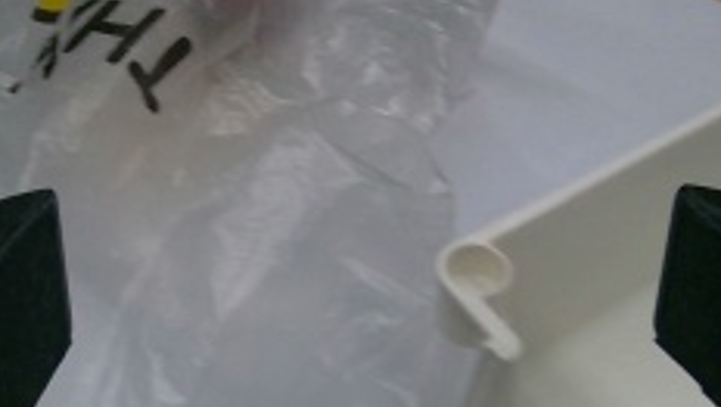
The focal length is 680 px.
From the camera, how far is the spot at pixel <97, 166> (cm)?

20.6

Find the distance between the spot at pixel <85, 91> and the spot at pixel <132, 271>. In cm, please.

6.2

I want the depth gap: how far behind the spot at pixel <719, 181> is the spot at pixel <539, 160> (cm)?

7.6

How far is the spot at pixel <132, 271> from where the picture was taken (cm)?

22.1

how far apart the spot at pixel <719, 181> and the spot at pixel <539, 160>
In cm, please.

8.8

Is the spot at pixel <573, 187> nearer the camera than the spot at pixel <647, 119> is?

Yes.

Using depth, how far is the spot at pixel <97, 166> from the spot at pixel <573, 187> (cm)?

14.4

